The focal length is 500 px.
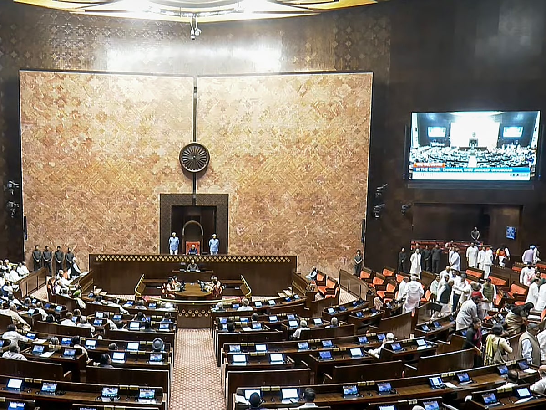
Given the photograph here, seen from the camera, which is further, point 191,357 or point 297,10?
point 297,10

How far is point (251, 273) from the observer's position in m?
18.8

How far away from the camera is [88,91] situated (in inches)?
810

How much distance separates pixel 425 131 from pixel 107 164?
1359cm

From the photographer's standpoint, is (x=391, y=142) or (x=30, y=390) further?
(x=391, y=142)

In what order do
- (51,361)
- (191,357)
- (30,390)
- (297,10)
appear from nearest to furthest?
(30,390) → (51,361) → (191,357) → (297,10)

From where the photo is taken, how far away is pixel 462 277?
1358 cm

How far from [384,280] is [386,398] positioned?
429 inches

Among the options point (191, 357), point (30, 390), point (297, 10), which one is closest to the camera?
point (30, 390)

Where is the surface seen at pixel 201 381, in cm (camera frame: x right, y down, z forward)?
(-139, 344, 963)

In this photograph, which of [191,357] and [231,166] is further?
[231,166]

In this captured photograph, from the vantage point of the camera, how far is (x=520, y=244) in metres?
21.6

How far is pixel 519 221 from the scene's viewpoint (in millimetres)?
21647

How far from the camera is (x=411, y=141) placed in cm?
2149

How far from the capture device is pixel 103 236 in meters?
21.2

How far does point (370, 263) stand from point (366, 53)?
9.01 m

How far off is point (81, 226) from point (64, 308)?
9124 millimetres

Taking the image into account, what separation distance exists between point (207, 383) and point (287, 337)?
6.86 ft

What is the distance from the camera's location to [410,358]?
30.0 ft

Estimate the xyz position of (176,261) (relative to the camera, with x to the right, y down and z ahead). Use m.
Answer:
(-3.63, 2.12, 18.54)

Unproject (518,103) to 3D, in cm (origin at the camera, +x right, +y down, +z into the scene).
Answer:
(997, -414, 2093)

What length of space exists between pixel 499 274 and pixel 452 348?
32.2 ft

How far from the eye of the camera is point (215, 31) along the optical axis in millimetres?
21480
